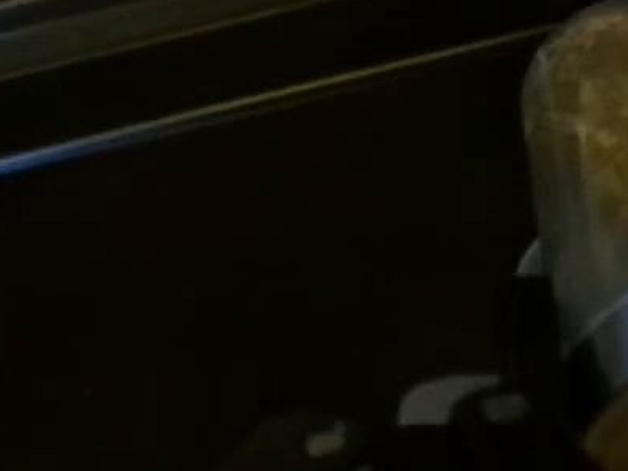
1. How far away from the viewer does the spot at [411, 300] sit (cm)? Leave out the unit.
24.8
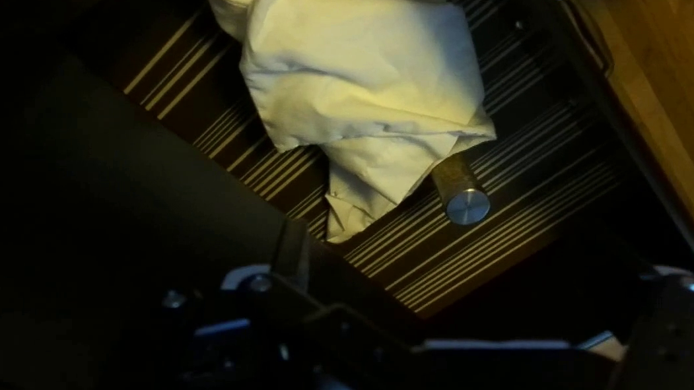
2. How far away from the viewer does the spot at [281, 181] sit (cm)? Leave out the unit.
55.1
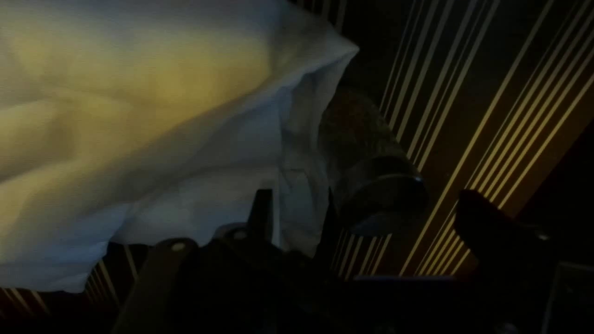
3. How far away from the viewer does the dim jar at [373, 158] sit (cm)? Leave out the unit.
16.0
